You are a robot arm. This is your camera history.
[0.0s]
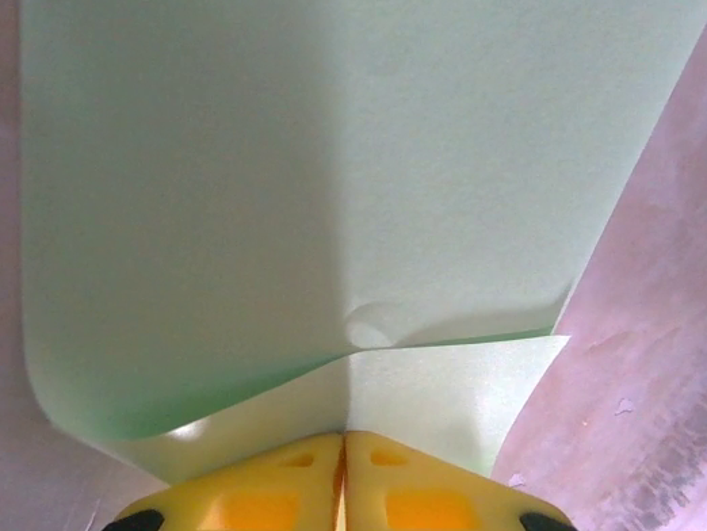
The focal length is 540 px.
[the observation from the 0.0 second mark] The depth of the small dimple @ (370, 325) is 3 inches.
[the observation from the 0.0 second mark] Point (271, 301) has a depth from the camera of 3 inches.
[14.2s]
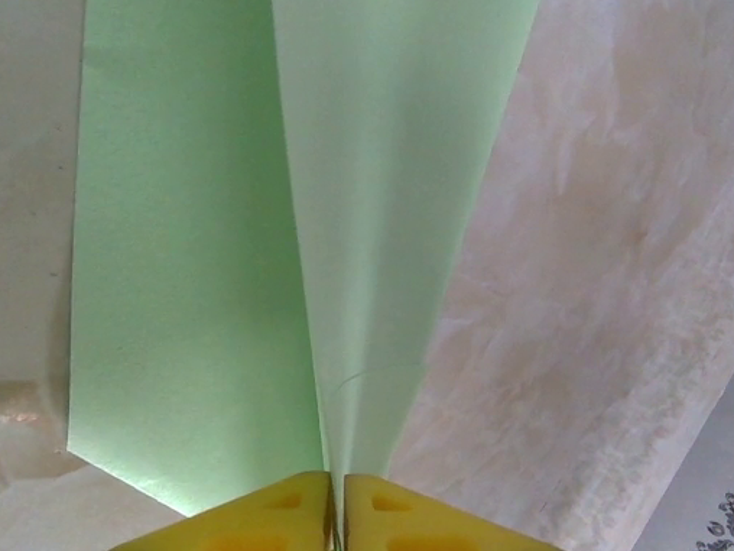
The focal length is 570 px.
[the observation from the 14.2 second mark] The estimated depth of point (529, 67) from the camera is 6 inches.
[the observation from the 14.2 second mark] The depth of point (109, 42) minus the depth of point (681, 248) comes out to -8 inches.
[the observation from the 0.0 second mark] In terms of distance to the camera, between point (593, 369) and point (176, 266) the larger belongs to point (593, 369).
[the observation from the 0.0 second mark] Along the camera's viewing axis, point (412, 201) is 3 inches out.
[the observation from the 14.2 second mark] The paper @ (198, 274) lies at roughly 4 inches from the camera.
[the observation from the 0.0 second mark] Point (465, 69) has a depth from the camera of 3 inches.
